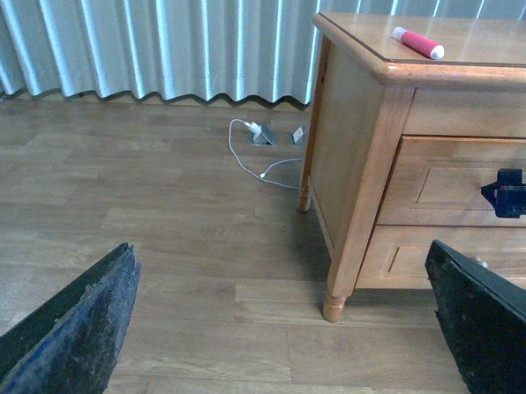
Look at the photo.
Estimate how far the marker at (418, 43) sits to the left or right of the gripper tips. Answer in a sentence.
Lining my fingers up with the marker at (418, 43) takes a sideways move of 210 mm to the right.
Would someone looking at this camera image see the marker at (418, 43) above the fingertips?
Yes.
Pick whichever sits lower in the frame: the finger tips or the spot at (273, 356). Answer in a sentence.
The spot at (273, 356) is lower in the frame.
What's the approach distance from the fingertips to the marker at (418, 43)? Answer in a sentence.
The approach depth from the fingertips to the marker at (418, 43) is about 387 mm.
